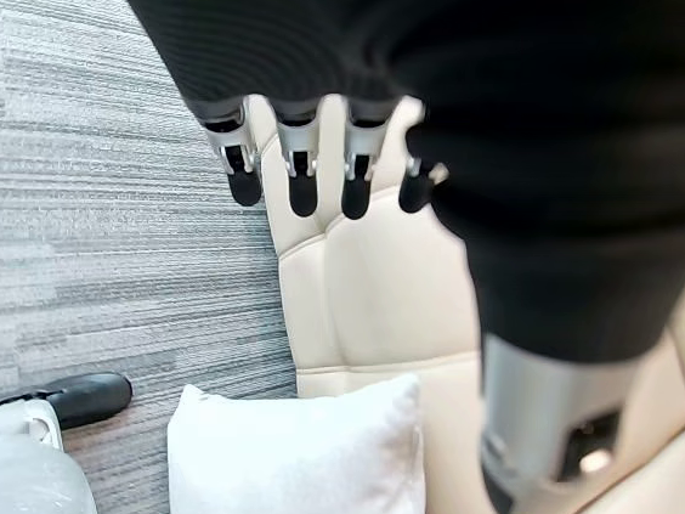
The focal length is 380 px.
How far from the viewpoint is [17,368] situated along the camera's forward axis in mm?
508

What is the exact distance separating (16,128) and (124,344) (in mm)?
350

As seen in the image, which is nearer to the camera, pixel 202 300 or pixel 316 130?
pixel 316 130

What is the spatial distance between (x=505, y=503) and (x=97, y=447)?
612 mm

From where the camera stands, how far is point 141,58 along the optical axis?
696 millimetres

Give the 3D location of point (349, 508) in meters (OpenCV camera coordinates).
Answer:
(0.006, 0.229, 0.338)

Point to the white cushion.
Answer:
(292, 468)

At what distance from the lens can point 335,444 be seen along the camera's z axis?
366 millimetres

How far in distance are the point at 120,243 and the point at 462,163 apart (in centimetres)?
65.1

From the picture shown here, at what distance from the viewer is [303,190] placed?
0.175 metres

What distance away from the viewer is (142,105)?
676 mm

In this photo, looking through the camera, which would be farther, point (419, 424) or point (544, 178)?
point (419, 424)

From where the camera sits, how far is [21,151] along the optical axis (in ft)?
1.891

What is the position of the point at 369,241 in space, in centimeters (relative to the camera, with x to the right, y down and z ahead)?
(3.2, -1.8, 44.5)

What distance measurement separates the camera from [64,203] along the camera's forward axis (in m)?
0.584

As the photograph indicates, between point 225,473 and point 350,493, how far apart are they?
0.196 m

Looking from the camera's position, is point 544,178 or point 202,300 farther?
point 202,300

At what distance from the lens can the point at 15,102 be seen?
589 mm
